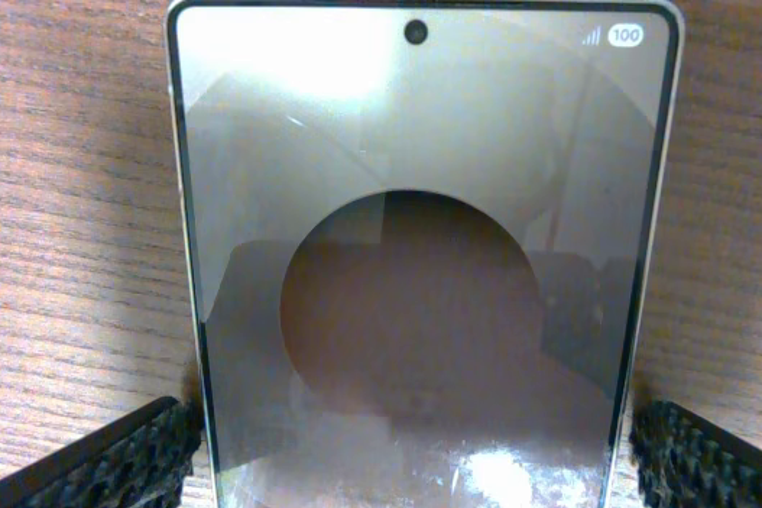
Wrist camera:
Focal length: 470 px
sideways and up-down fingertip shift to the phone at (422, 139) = 0.2 centimeters to the right, 5.6 centimeters up
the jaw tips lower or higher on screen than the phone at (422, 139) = lower
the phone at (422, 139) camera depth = 8.0 centimeters
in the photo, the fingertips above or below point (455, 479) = above
